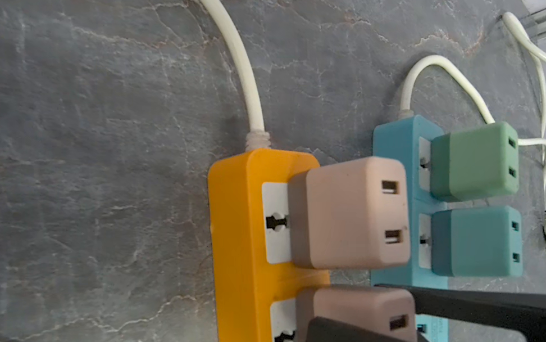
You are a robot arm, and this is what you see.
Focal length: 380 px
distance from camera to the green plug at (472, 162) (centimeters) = 25
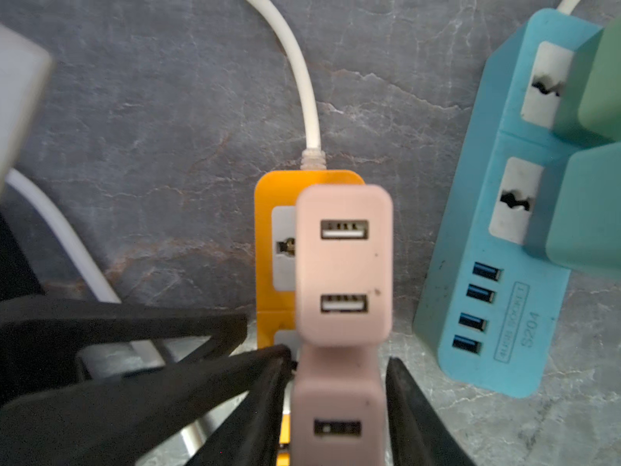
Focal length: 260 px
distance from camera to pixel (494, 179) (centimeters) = 11
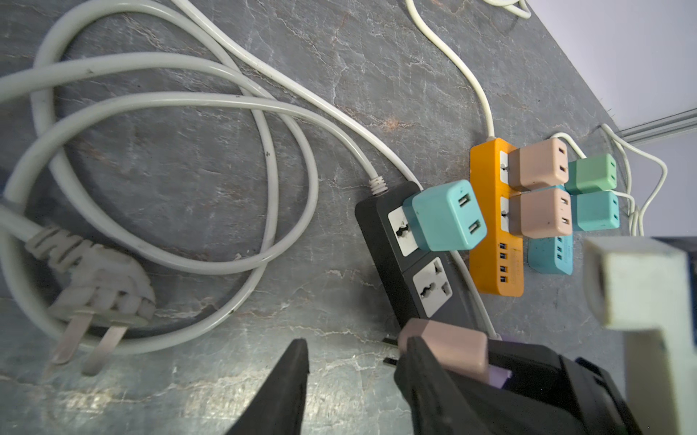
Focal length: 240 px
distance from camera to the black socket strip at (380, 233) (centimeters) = 19
